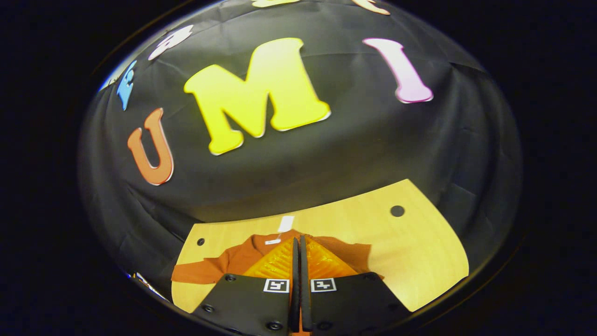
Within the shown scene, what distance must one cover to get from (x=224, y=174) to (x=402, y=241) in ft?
2.07

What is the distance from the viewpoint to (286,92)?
14.06 inches

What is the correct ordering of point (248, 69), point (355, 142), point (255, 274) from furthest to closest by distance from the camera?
point (355, 142)
point (248, 69)
point (255, 274)

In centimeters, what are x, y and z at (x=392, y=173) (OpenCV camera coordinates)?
(37.8, 0.8, 52.2)

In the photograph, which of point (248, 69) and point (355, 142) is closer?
point (248, 69)

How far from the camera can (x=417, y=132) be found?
1.401 feet

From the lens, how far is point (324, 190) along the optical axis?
0.54 m

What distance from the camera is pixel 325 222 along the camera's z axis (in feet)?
1.66

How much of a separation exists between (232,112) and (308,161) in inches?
11.26

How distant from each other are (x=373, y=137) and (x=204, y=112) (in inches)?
21.29

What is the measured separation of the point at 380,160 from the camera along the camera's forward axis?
0.48 m

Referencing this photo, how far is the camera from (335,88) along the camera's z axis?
1.173ft

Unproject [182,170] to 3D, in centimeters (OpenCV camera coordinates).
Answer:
(-42.5, -0.8, 42.5)

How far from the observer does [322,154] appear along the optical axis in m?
0.46

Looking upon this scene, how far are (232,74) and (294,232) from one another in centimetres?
60.8

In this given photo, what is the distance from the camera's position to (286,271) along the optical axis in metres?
0.08

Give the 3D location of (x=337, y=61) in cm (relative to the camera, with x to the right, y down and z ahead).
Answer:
(11.3, -36.6, 31.3)

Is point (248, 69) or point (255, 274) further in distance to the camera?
point (248, 69)

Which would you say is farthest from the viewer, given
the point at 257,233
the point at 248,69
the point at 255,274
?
the point at 257,233

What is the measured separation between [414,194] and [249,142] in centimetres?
63.9

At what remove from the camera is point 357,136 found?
0.43 m

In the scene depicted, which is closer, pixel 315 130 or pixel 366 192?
pixel 315 130

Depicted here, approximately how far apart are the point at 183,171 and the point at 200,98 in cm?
29.8
